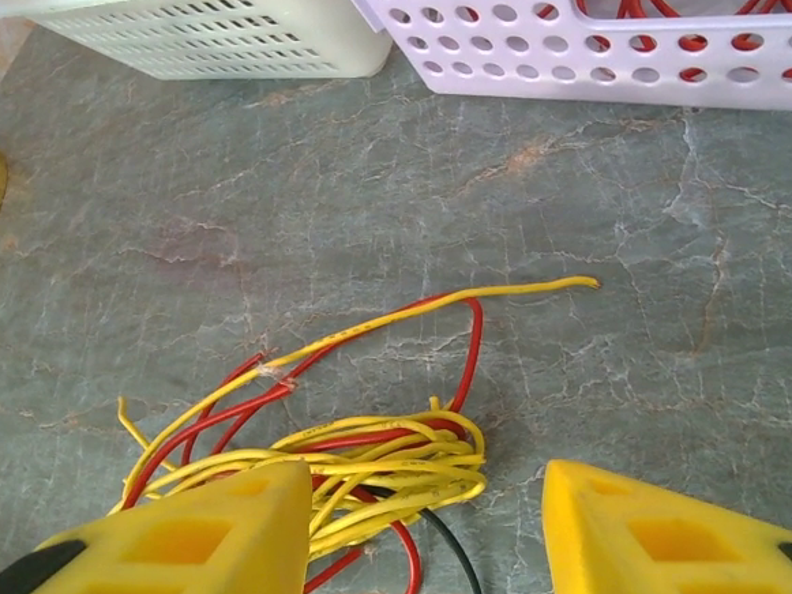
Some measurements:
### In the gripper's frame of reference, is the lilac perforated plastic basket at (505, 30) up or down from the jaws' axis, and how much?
Up: 2.8 in.

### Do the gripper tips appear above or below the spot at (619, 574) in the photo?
Above.

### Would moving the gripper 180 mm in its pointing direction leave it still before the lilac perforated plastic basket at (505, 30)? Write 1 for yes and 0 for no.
0

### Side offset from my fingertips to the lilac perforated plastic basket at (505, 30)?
Right: 1.1 in.

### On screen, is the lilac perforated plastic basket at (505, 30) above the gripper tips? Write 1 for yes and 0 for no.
1.

